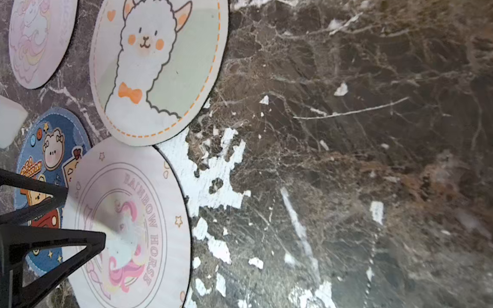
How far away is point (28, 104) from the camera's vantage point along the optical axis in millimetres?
379

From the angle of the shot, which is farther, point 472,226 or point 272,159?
point 272,159

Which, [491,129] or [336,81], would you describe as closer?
[491,129]

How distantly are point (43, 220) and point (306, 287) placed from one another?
0.33 meters

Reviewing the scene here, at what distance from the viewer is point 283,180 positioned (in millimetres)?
192

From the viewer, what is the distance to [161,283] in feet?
0.80

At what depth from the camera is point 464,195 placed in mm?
142

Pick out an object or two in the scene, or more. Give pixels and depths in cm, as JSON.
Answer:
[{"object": "pale unicorn coaster", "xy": [42, 15], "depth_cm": 36.3}]

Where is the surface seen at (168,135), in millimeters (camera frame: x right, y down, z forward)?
(-65, -15, 243)

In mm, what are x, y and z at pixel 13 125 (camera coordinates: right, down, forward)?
(-168, -20, 207)

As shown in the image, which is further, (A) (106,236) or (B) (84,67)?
(B) (84,67)

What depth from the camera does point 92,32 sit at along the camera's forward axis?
0.31 metres

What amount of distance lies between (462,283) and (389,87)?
3.83 inches

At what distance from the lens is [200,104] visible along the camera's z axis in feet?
0.74

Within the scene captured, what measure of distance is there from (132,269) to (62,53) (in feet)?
0.81

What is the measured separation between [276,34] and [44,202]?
282 mm

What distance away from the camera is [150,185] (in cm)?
25.3

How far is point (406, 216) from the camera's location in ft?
0.51
